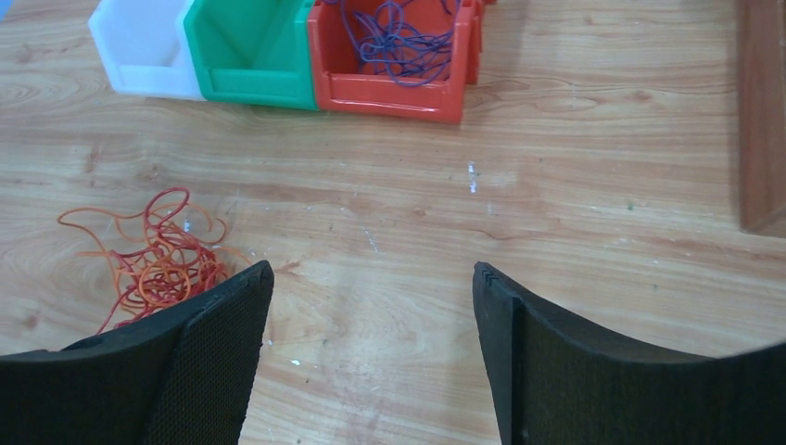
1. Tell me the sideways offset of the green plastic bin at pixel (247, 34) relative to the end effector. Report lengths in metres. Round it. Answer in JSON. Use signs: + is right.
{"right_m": -0.14}
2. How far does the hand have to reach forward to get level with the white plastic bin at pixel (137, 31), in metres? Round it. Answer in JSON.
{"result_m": 0.33}
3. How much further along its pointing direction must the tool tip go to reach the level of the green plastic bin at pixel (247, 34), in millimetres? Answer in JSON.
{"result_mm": 309}
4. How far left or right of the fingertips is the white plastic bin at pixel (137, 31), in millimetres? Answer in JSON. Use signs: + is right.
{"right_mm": -256}
